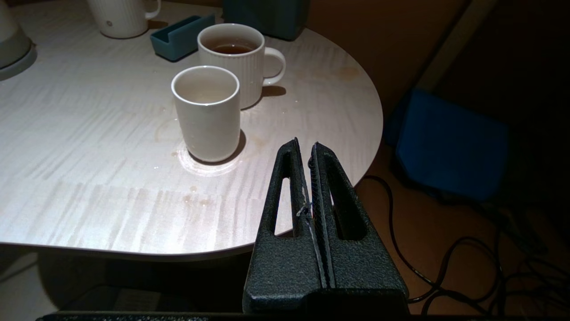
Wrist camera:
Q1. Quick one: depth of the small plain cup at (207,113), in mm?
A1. 304 millimeters.

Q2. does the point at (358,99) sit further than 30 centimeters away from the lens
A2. Yes.

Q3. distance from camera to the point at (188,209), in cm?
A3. 32.8 centimeters.

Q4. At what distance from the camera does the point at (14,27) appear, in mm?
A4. 452 millimeters.

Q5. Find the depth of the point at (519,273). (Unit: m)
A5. 0.639 meters.

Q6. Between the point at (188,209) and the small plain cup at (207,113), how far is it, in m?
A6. 0.113 meters.

